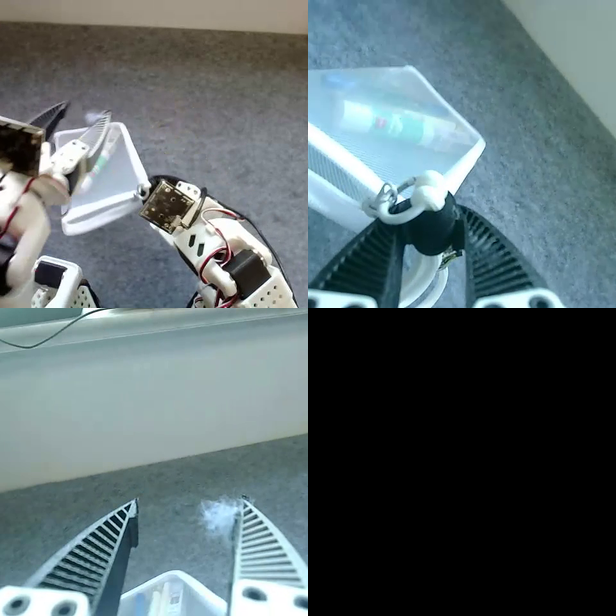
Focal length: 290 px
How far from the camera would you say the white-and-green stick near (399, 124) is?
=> 266mm
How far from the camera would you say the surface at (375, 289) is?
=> 79mm
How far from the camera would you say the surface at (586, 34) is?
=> 427mm
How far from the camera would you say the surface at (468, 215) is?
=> 112mm
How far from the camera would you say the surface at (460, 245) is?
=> 104mm
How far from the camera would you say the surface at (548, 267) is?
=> 286mm
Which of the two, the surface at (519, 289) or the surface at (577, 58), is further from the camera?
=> The surface at (577, 58)
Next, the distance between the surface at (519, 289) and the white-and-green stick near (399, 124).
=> 211mm
